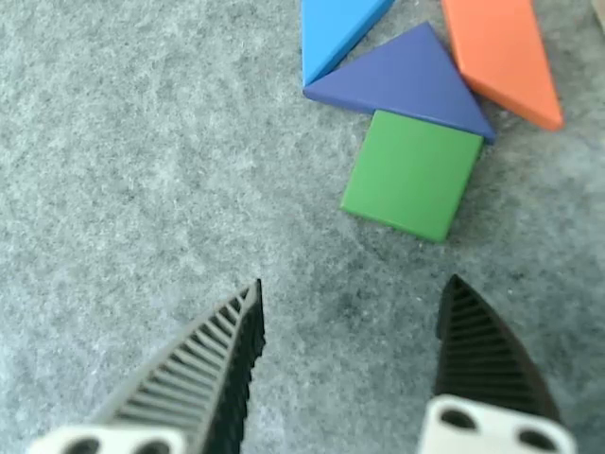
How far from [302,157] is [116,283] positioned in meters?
0.080

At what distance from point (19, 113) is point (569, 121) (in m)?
0.202

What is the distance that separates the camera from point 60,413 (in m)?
0.154

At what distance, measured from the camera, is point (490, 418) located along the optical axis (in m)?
0.069

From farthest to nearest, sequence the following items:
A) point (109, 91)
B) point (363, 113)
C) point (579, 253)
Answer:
1. point (109, 91)
2. point (363, 113)
3. point (579, 253)

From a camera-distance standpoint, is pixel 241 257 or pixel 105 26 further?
pixel 105 26

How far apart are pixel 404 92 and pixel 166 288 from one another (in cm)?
10.1

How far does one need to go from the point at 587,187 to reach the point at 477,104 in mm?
40

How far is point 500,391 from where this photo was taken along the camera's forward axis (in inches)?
3.15

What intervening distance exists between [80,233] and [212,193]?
0.053 metres

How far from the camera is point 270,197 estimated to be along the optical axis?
0.147 m

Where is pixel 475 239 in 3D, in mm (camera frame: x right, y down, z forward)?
(54, 5, 127)

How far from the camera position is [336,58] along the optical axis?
0.140 m

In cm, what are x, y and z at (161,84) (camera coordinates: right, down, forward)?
(-5.0, -5.3, 16.6)

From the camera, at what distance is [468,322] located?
9.8 cm

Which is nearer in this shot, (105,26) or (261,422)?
(261,422)

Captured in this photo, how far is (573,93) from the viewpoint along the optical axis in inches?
5.38

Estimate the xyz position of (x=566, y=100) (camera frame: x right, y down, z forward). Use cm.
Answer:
(8.6, -3.8, 13.5)

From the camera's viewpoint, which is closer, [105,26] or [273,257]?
[273,257]

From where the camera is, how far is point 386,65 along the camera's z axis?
5.05 inches

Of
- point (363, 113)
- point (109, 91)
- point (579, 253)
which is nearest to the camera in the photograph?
point (579, 253)

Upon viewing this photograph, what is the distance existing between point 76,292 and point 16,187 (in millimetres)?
51

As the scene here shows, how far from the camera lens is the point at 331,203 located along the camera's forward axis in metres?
0.141
